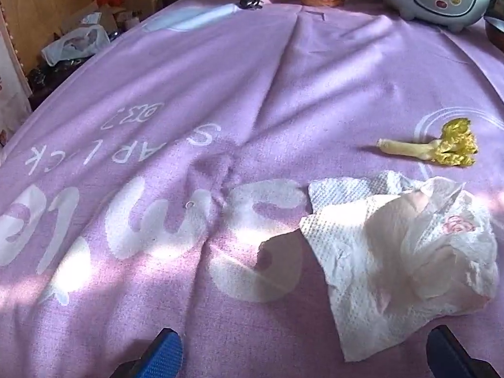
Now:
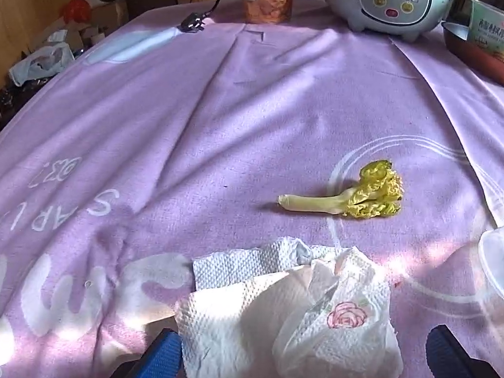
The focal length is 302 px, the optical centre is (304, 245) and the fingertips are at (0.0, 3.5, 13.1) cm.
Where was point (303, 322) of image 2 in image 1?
[431, 223]
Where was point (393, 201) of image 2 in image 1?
[469, 154]
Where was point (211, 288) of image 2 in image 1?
[332, 205]
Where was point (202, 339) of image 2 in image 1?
[335, 242]
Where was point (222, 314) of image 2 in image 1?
[350, 223]
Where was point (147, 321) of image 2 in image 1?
[263, 237]
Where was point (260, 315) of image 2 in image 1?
[384, 225]
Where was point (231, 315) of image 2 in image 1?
[358, 224]
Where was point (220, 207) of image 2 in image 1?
[323, 146]
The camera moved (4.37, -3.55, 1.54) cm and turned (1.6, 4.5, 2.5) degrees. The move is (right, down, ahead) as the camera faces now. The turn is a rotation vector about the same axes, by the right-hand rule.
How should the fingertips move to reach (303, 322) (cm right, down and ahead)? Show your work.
Same point in image 1: (431, 223)
Lens distortion: too large to triangulate
Depth by eye ≈ 10.7 cm
Right of the camera = (x - centre x) · depth / focal length = (303 - 304) · 10.7 / 302 = 0.0 cm
Down from the camera = (y - centre y) · depth / focal length = (322 - 245) · 10.7 / 302 = 2.7 cm
From the fingertips = (right, down, depth) - fingertips = (0.0, 2.7, 10.7) - (0.0, 3.5, 13.1) = (0.0, -0.8, -2.4) cm
Between the fingers? maybe
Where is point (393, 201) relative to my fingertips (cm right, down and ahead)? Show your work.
Same point in image 1: (469, 154)
Lens distortion: too large to triangulate
Depth by eye ≈ 17.1 cm
Right of the camera ≈ 5.2 cm
Down from the camera ≈ -2.6 cm
From the fingertips = (right, down, depth) - fingertips = (5.2, -2.6, 17.1) - (0.0, 3.5, 13.1) = (5.2, -6.1, 4.0) cm
Between the fingers? no
